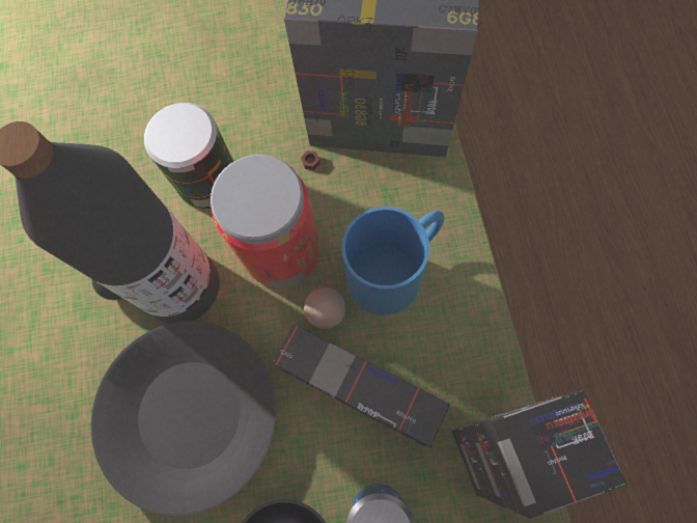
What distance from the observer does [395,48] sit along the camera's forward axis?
49.4 centimetres

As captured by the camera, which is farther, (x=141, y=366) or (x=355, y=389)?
(x=141, y=366)

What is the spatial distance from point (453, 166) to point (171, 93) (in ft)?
1.180

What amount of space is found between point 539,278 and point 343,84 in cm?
95.1

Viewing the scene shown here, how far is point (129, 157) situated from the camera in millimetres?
680

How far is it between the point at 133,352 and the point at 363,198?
11.80 inches

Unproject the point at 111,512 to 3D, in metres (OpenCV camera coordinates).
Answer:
(-0.235, 0.248, 0.556)

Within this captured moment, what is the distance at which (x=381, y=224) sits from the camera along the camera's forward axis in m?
0.566

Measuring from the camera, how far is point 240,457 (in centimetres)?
55.6

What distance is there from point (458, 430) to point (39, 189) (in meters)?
0.393

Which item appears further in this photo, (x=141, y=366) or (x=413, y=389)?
(x=141, y=366)

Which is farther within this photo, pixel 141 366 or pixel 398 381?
pixel 141 366

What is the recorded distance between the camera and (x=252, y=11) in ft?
2.428

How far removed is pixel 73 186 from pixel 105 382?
281 millimetres

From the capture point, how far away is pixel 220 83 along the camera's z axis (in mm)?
708

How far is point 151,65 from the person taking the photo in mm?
720

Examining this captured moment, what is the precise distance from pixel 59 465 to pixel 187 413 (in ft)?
0.459

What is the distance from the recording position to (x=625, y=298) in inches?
52.69

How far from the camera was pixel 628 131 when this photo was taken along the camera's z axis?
1472 millimetres

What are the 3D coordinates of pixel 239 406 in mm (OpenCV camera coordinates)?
(-112, 148, 579)

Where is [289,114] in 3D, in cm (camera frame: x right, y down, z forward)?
(-7.1, -17.8, 68.9)
